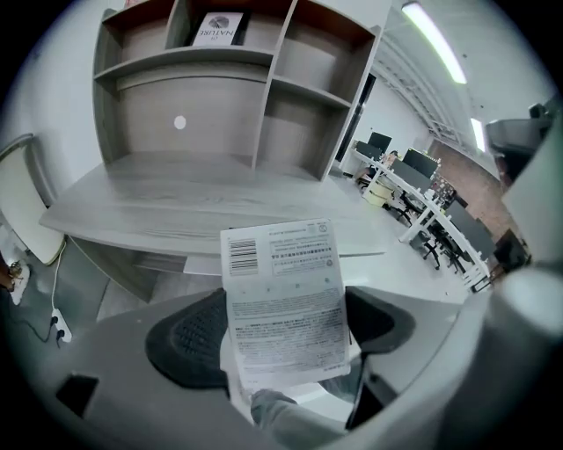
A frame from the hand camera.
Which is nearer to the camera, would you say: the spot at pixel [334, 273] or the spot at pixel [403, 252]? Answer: the spot at pixel [334, 273]
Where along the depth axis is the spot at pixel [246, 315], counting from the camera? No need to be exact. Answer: around 74mm
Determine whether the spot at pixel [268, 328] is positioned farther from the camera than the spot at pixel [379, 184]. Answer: no
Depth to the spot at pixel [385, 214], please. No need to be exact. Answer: around 2260mm
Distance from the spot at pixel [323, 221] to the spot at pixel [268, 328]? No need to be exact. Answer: around 81mm
